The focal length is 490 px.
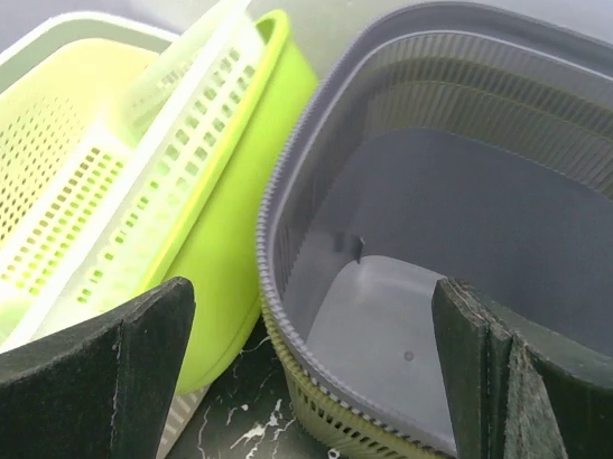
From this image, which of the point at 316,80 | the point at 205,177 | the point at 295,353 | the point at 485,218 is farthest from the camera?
the point at 485,218

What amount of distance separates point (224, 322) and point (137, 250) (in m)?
0.07

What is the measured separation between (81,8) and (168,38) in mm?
111

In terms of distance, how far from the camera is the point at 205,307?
0.839ft

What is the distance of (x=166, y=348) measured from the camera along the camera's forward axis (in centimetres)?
12.5

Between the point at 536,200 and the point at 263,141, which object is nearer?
the point at 263,141

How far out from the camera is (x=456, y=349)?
11.9 centimetres

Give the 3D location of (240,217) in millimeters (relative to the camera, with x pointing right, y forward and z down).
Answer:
(-35, 263, -6)

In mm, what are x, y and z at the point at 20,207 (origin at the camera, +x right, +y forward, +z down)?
(-288, 507, -22)

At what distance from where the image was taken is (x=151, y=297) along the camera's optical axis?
0.12 m

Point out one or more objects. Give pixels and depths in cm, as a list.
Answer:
- grey liner [536,180]: 36.5 cm
- lime tub [233,225]: 26.0 cm

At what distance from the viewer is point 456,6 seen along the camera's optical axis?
0.909 ft

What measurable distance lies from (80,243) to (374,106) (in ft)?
0.66

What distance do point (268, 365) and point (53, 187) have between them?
0.29 metres

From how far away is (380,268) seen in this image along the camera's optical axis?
0.54m

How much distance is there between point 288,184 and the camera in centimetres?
22.3

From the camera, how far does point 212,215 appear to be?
9.88 inches

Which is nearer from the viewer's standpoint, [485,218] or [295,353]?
[295,353]
